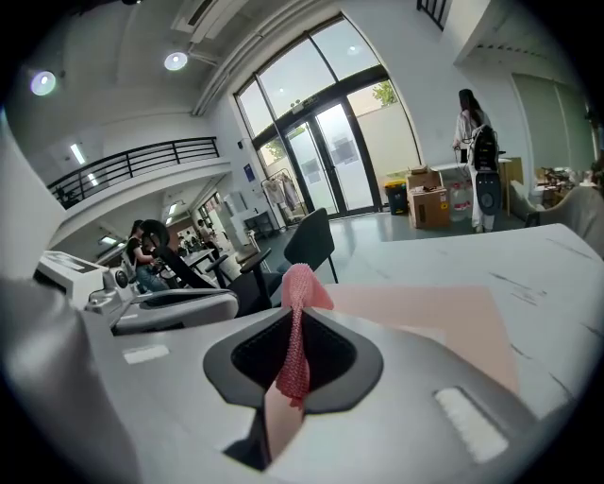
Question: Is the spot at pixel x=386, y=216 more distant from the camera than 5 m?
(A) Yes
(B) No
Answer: B

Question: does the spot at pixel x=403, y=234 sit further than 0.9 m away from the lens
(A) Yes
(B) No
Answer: A

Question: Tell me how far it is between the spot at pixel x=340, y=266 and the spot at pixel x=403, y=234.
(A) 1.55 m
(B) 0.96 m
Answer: B

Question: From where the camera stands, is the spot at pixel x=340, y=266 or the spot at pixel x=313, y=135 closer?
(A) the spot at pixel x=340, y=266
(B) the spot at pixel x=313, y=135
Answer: A

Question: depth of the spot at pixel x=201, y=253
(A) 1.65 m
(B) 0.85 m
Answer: A

